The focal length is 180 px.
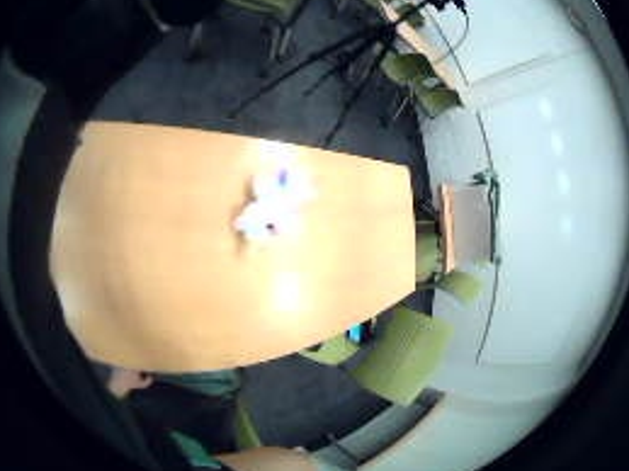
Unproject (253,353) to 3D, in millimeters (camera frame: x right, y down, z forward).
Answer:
(-117, 242, 329)

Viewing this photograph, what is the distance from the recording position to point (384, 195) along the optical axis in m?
0.51

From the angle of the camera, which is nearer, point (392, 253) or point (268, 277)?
point (268, 277)

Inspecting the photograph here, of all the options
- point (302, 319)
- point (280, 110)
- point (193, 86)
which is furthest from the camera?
point (280, 110)

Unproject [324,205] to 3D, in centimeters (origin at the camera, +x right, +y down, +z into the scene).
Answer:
(2.2, -6.6, 40.0)

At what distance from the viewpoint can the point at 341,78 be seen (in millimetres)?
1377

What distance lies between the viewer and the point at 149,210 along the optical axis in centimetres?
21.6

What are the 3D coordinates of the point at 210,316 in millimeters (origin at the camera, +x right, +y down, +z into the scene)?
(-178, 149, 283)

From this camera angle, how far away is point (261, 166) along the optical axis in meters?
0.31

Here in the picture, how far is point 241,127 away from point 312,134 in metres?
0.52

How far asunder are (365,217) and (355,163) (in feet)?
0.47

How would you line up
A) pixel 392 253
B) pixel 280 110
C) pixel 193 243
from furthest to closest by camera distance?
1. pixel 280 110
2. pixel 392 253
3. pixel 193 243

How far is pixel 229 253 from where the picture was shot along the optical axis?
0.30 meters

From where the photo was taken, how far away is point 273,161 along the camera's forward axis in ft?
1.06

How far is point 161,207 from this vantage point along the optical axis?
0.747 feet

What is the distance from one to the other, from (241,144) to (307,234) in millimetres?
218

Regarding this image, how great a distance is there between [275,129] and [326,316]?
1.14 metres

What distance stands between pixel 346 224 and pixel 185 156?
1.187 feet

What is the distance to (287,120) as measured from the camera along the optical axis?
111.7 cm

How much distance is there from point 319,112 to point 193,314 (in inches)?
59.41

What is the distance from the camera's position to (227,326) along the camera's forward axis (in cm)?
30.0

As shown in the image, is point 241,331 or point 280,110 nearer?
point 241,331
